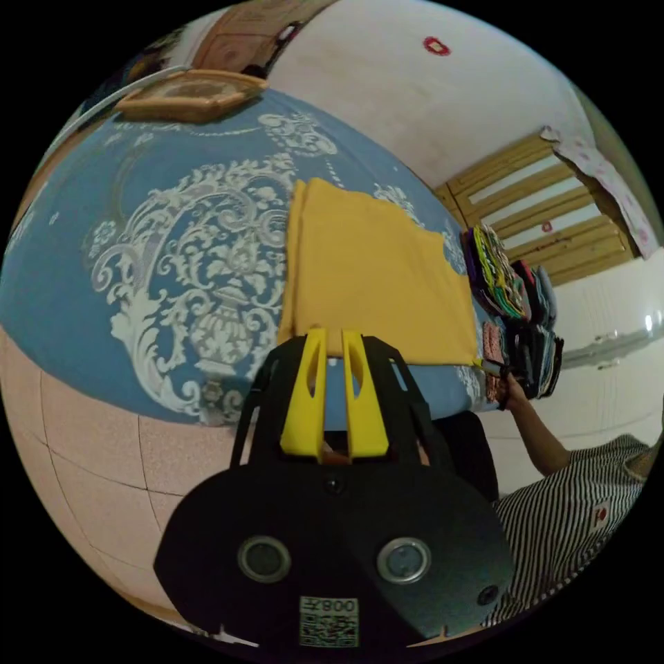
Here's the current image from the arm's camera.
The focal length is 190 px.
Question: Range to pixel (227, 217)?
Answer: about 27.0 cm

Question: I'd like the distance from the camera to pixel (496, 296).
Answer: about 78.8 cm

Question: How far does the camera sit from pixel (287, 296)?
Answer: about 30.1 cm

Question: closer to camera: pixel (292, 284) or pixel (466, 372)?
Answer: pixel (292, 284)

